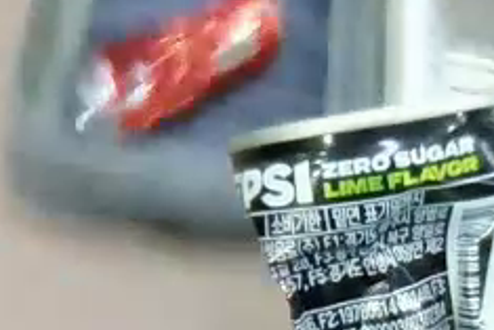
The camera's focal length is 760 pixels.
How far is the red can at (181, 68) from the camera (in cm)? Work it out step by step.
Actual span ≈ 5.5 cm
Opposite edges: (161, 25), (198, 105)
Span in the image = √((198 − 161)² + (105 − 25)²) = 88 px
Depth = focal length × actual span / span in the image = 760 × 5.5 / 88 = 47.5 cm
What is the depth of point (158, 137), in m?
0.461
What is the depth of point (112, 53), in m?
0.433
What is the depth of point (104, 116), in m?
0.433
